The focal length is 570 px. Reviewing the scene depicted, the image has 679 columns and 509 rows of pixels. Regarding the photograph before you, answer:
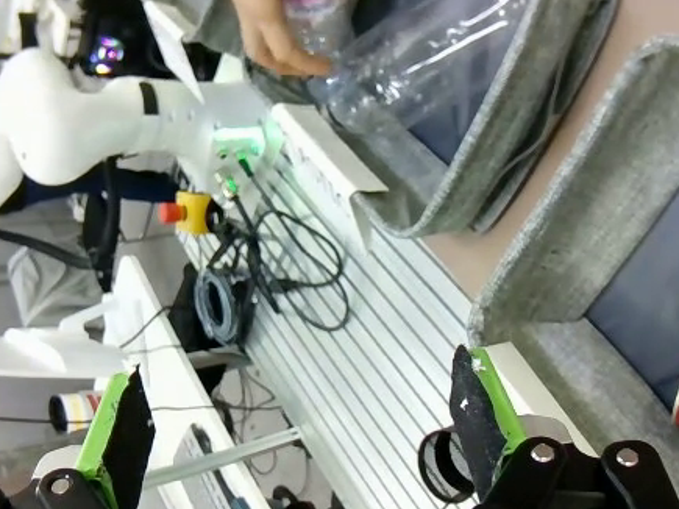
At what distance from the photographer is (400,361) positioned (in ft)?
2.37

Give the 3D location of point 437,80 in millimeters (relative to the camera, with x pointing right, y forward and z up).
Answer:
(83, 454, 143)

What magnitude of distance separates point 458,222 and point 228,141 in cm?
53.5

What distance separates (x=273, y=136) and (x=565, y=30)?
591 millimetres

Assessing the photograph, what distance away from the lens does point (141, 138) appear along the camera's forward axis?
784 millimetres

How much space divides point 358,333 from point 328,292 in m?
0.08

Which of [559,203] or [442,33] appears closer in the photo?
[559,203]

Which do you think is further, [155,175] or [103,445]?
[155,175]

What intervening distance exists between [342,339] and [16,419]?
275.1 cm

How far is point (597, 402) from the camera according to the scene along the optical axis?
0.35 m

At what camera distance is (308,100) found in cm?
53.4

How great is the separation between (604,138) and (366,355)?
533 mm

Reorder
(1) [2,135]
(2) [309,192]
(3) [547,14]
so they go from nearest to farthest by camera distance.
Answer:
1. (3) [547,14]
2. (1) [2,135]
3. (2) [309,192]

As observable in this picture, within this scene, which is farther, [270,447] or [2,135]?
[270,447]

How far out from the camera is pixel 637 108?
29.0cm

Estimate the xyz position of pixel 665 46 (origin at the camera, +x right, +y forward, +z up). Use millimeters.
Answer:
(165, 238, 101)

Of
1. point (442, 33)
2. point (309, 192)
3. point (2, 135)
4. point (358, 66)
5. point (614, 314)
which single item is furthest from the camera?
point (309, 192)

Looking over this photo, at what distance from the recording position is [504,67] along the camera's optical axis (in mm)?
311

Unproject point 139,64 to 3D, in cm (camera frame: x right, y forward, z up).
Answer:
(-83.7, 222.4, 80.9)

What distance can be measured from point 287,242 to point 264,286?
88 mm

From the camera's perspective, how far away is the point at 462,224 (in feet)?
1.36

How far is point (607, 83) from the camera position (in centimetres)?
35.5

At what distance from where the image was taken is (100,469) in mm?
100
